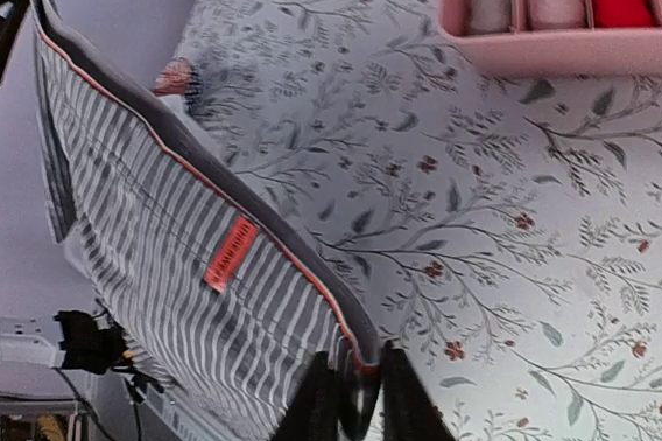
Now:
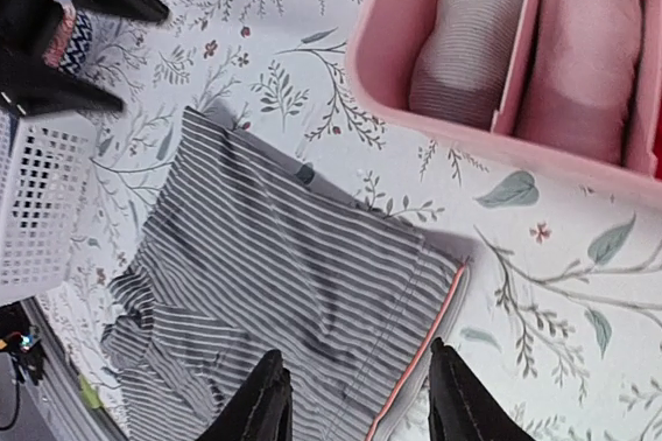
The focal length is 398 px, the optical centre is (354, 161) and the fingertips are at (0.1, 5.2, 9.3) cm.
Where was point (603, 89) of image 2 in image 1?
[565, 13]
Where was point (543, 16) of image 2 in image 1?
out of view
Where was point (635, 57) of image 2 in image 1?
out of view
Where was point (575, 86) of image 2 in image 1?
[551, 16]
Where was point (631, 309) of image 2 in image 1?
[632, 137]
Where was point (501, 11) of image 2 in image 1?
out of view
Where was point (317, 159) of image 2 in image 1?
[417, 109]
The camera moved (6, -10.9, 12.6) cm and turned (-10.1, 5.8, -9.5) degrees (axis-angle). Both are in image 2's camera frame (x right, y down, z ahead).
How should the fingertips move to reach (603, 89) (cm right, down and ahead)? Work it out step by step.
Match in image 1: (565, 13)
Lens distortion: too large to triangulate
Depth by eye ≈ 14.6 cm
Right of the camera ≈ 10.7 cm
Down from the camera ≈ -3.1 cm
From the fingertips = (right, down, depth) - fingertips = (10.7, -3.1, 14.6) - (0.1, 5.2, 9.3) = (10.6, -8.3, 5.3) cm
Between the fingers? no
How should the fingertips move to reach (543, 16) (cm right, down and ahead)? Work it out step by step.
Match in image 1: out of view, so can't triangulate
Depth by eye ≈ 16.9 cm
Right of the camera ≈ 9.2 cm
Down from the camera ≈ -7.0 cm
From the fingertips = (right, down, depth) - fingertips = (9.2, -7.0, 16.9) - (0.1, 5.2, 9.3) = (9.1, -12.2, 7.6) cm
Between the fingers? no
